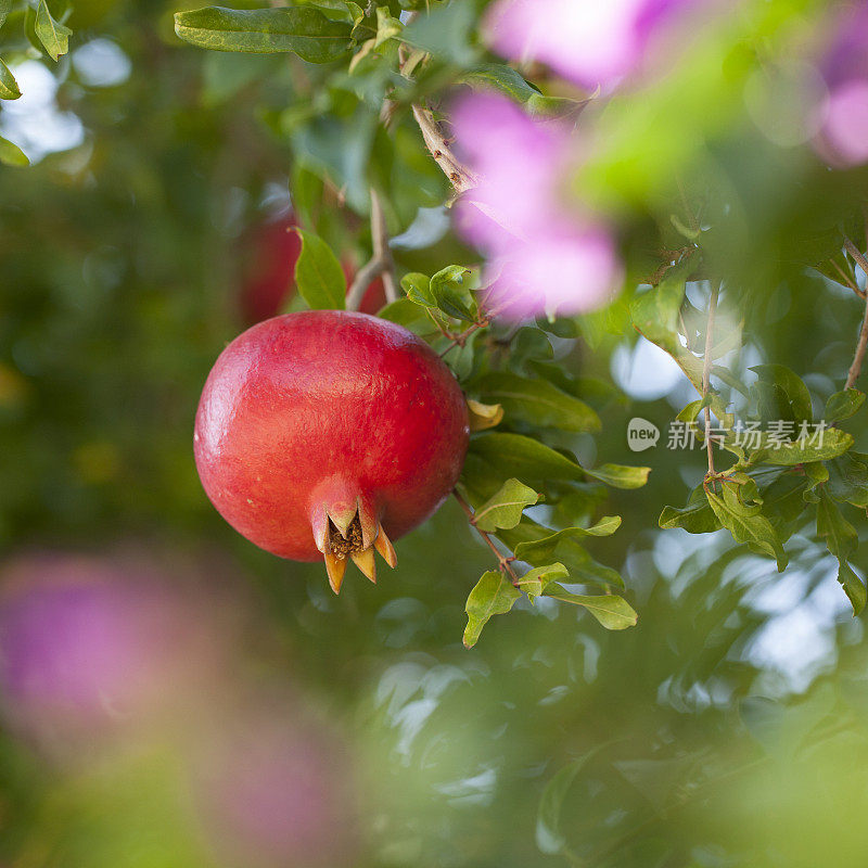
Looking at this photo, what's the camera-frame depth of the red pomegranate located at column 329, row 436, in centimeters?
38.8

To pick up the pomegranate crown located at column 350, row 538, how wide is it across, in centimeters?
2.0

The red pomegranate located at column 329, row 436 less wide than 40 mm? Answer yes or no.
No.

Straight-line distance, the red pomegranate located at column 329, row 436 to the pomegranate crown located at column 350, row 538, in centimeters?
3.6

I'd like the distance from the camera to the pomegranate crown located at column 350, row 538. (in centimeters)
40.4

